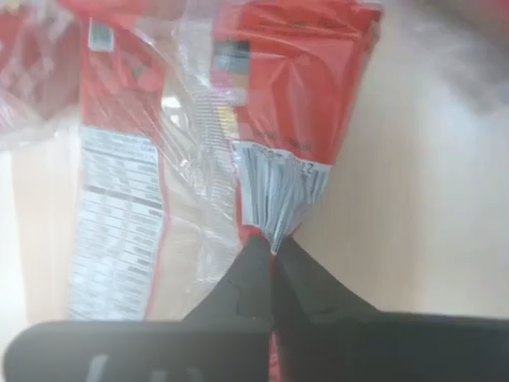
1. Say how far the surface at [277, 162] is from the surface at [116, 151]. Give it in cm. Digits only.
6
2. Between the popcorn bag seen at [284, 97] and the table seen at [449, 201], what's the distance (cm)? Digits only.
6
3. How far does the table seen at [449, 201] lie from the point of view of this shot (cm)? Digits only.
11
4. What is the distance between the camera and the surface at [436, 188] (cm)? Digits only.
11
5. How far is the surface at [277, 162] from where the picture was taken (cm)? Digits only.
11
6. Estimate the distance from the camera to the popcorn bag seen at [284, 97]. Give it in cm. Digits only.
11
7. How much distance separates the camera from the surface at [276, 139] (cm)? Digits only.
11
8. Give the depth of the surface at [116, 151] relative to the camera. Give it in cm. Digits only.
13
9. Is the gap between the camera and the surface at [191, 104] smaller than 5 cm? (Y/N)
N
